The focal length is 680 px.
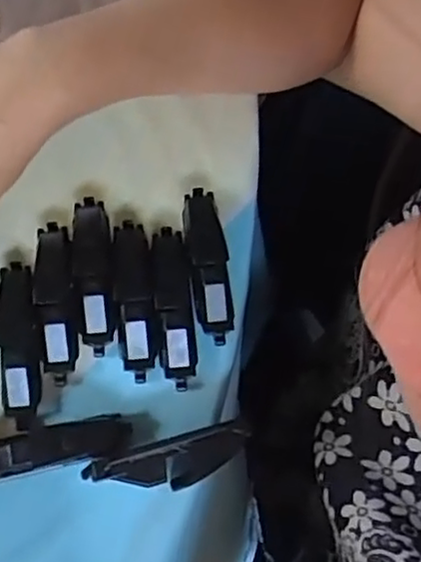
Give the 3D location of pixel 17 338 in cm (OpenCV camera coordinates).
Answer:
(-9.5, 2.8, 32.9)

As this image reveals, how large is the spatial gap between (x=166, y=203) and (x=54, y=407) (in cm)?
12.2

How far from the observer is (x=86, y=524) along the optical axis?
0.324 m

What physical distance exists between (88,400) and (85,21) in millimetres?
187

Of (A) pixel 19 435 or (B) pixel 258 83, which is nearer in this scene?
(A) pixel 19 435

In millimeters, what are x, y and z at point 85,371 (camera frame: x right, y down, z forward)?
(-64, 45, 343)

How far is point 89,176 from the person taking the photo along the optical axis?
1.211ft

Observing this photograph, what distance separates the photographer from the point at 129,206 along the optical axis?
36.9cm

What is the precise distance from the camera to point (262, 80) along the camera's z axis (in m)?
0.369

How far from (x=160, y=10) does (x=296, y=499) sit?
1.077ft

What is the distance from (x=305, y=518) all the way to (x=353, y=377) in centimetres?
10.2

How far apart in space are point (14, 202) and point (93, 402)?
11.4cm

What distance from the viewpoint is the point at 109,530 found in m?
0.325

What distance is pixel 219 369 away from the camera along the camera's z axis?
0.349m

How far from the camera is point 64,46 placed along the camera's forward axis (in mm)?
306

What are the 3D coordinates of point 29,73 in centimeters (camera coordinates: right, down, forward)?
(-8.1, -9.3, 29.2)

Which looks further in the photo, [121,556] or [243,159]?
[243,159]

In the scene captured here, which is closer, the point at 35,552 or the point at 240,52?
the point at 35,552

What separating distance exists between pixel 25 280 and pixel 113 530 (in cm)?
12.8

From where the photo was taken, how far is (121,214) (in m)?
0.369

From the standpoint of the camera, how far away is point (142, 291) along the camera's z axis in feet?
1.104
